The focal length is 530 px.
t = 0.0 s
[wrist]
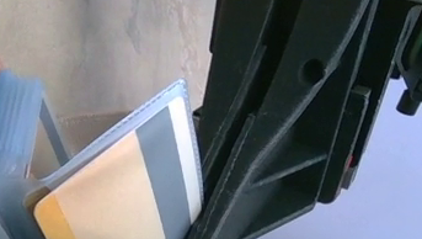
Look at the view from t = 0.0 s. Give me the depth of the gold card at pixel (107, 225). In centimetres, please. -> 13.9 centimeters
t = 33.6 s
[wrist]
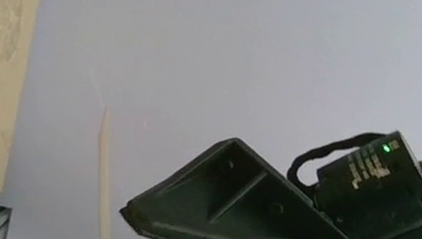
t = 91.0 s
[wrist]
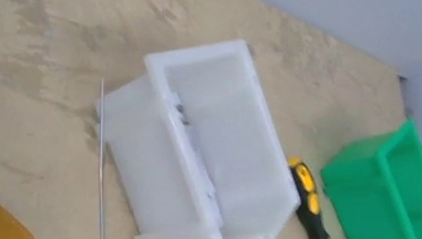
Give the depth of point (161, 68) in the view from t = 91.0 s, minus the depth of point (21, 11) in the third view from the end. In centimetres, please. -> 14.5 centimeters
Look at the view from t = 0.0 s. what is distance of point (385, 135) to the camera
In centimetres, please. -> 71.3 centimeters
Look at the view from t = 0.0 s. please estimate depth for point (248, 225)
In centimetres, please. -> 20.5 centimeters
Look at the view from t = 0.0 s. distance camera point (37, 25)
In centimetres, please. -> 22.9 centimeters
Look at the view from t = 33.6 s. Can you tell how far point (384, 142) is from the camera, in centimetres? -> 32.5 centimeters
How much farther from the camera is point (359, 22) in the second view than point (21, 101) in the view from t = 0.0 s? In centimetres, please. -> 61.6 centimeters
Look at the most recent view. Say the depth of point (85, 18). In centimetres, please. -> 43.2 centimeters
